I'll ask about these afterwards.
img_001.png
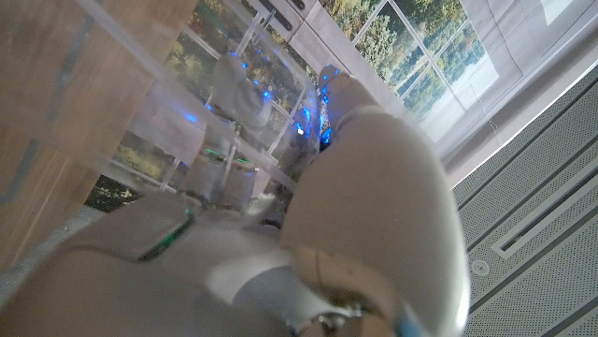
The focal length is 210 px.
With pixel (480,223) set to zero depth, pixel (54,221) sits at -0.700 metres.
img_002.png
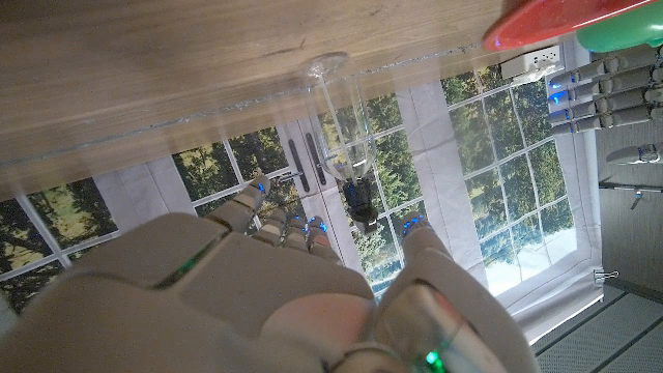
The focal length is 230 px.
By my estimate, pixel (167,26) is 0.119 metres from the camera.
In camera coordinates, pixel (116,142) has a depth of 0.285 metres.
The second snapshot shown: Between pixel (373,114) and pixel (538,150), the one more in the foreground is pixel (373,114).
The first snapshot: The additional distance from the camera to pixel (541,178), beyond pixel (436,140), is 0.394 metres.
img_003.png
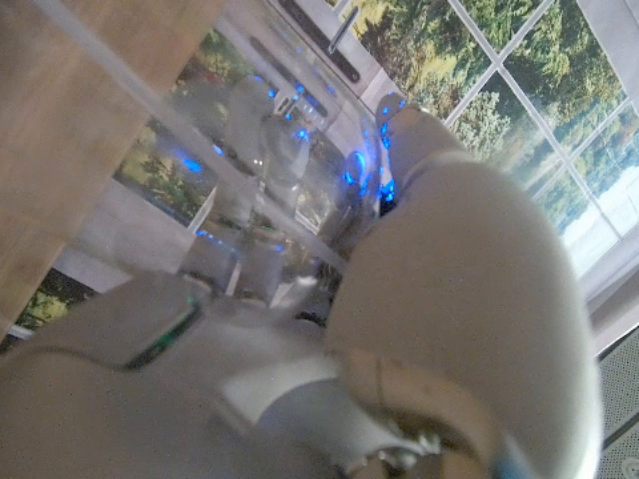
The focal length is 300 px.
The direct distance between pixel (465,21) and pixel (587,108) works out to 0.231 metres.
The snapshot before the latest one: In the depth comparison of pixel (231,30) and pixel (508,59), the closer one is pixel (231,30).
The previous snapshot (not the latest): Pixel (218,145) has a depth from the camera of 0.521 metres.
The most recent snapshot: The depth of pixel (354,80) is 0.390 metres.
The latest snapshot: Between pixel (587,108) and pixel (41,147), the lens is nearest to pixel (41,147).
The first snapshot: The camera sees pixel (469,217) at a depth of 1.183 metres.
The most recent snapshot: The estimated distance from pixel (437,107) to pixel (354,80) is 0.122 metres.
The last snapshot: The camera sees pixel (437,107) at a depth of 0.410 metres.
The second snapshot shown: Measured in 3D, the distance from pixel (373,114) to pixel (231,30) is 0.505 metres.
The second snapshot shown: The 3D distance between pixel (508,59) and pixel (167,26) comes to 0.839 metres.
